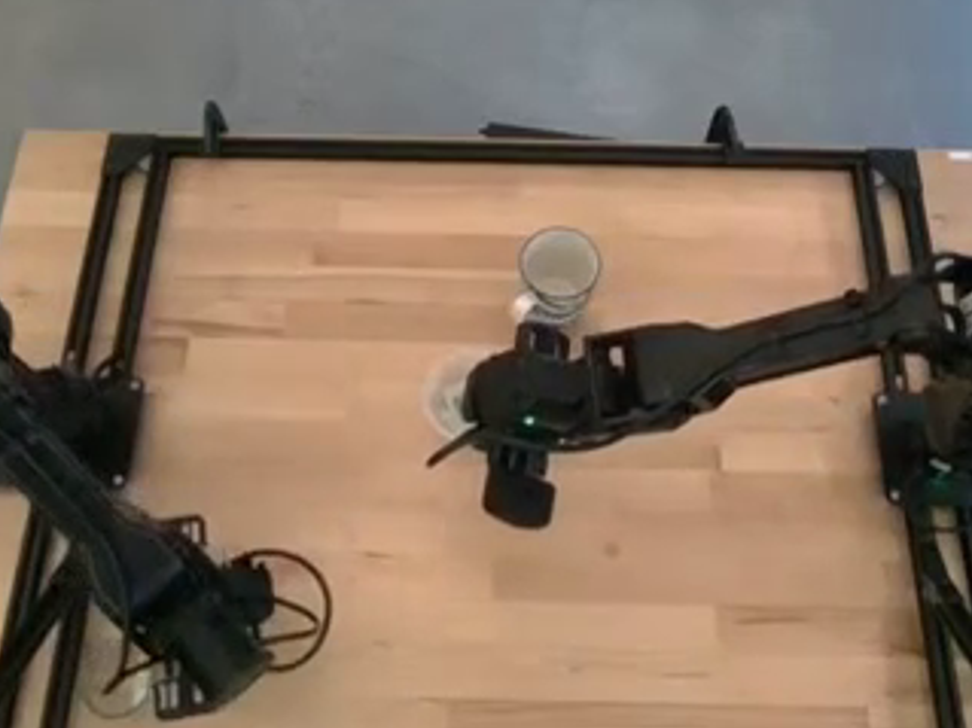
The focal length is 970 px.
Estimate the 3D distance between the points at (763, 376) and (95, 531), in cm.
50.6
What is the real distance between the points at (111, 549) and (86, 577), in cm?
2.5
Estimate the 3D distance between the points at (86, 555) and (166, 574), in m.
0.059
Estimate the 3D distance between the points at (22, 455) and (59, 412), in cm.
23.7
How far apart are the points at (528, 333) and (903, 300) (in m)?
0.342
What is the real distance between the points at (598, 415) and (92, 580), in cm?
39.5
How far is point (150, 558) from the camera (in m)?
0.725
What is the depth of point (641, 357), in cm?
75.2
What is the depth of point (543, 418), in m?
0.756
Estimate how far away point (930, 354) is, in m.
0.693
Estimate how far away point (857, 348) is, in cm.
69.1
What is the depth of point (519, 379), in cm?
75.5
